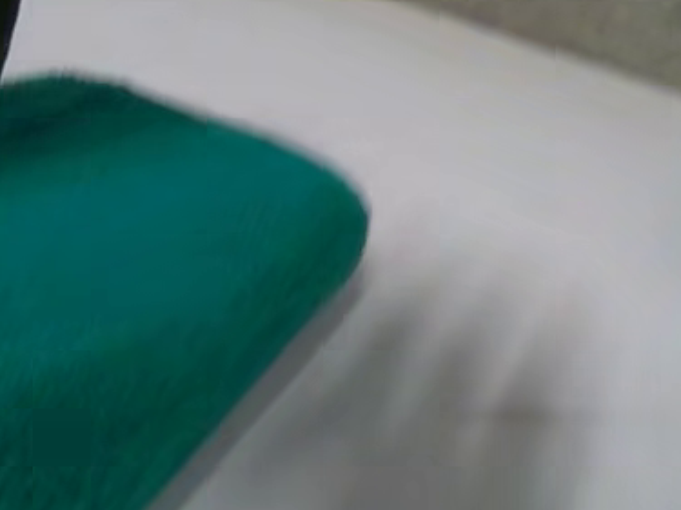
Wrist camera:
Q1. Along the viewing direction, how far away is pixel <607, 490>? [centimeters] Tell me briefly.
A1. From where the picture was taken, pixel <607, 490> is about 22.6 centimeters away.

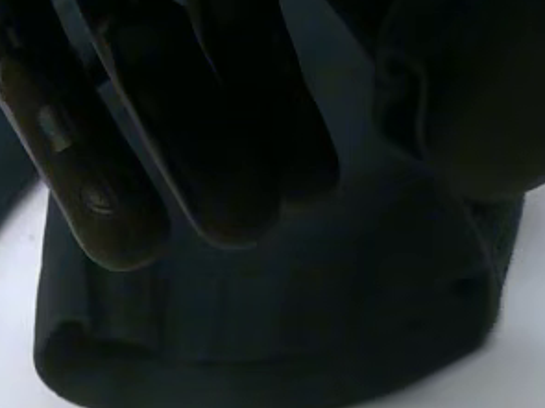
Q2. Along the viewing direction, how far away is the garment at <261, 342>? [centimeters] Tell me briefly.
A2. From where the picture was taken, the garment at <261, 342> is about 22.4 centimeters away.

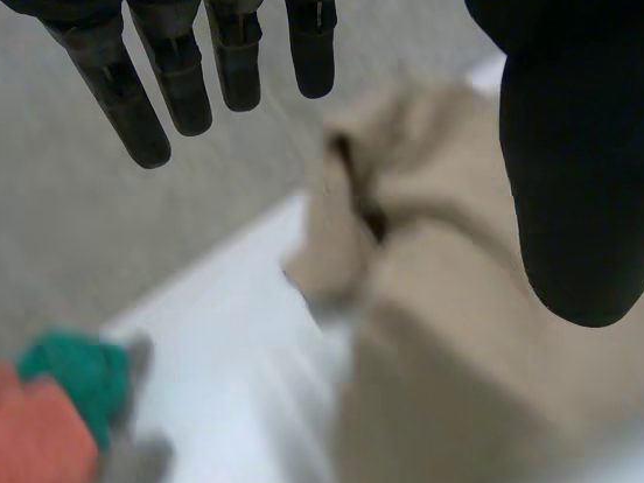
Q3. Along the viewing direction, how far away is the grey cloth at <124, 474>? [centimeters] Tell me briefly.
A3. From where the picture was taken, the grey cloth at <124, 474> is about 29.3 centimeters away.

